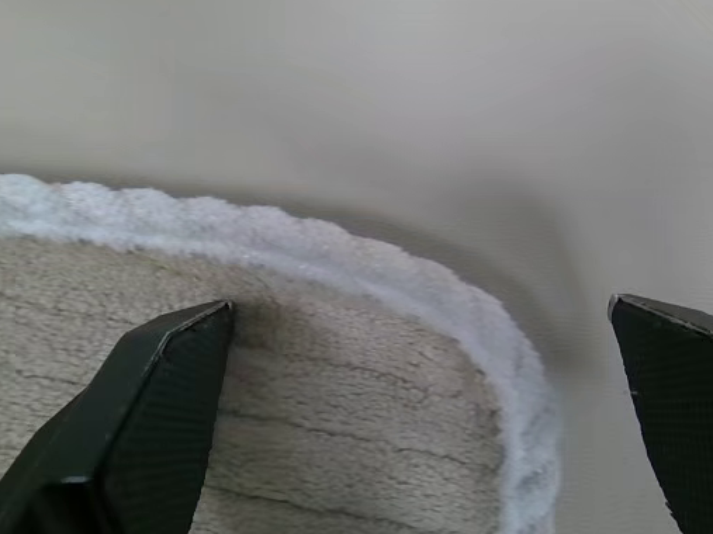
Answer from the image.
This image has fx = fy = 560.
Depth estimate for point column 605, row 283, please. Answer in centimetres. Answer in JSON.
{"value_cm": 11.1}
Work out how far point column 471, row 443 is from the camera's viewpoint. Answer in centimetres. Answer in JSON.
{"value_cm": 9.8}
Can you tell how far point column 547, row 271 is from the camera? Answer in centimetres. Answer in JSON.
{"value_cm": 11.0}
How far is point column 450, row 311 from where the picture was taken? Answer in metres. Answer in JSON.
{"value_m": 0.098}
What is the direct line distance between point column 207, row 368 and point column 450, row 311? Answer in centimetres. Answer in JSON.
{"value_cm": 4.3}
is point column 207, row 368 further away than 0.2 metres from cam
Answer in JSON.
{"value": false}
